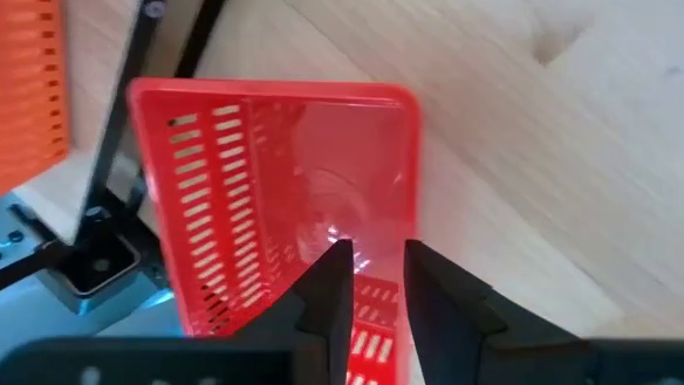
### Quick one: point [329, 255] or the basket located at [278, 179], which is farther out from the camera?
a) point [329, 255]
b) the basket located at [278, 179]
b

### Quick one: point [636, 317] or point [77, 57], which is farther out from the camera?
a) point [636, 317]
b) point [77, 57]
b

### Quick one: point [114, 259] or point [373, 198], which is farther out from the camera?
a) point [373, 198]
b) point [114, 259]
b

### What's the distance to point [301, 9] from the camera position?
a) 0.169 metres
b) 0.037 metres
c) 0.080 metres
a

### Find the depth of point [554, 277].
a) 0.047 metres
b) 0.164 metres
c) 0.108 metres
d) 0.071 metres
b

